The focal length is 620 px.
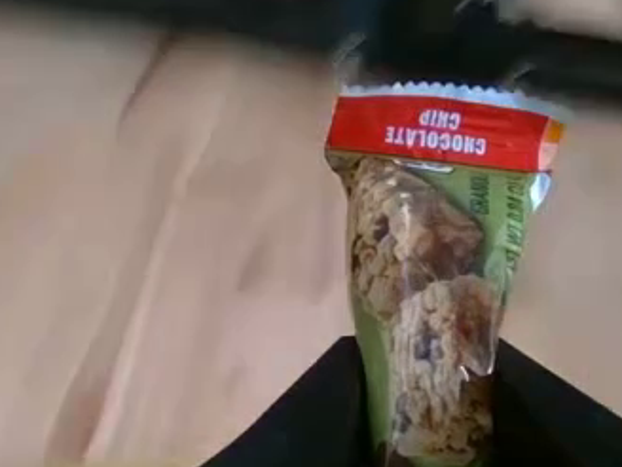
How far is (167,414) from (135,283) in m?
0.072

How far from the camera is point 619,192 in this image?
0.378 m

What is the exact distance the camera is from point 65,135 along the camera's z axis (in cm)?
37.0

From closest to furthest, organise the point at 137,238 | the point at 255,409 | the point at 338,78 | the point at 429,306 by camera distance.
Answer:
the point at 429,306 < the point at 255,409 < the point at 137,238 < the point at 338,78

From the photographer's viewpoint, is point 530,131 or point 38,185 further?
point 38,185

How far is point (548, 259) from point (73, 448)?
0.843ft

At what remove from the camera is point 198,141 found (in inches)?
14.85

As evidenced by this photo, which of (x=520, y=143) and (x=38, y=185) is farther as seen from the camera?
(x=38, y=185)

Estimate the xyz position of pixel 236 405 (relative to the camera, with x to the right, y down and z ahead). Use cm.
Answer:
(-3.2, 7.5, 27.1)

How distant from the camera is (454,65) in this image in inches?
16.58

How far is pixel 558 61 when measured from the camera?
0.438m

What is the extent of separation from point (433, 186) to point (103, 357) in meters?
0.228

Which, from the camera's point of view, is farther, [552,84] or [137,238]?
[552,84]

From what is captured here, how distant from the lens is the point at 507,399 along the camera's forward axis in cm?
7.9

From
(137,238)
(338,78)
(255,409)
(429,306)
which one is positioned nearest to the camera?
(429,306)

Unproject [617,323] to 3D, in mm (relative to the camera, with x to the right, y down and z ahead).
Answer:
(163, 48, 314)

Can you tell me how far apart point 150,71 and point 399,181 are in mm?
357

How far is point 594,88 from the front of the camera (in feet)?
1.415

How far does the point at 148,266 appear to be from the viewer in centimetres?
31.5

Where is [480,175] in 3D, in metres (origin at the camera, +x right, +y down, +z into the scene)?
(0.026, -0.009, 0.091)

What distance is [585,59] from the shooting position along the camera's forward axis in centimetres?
44.3

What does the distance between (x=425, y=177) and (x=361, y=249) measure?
0.048ft

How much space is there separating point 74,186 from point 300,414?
30.3 centimetres
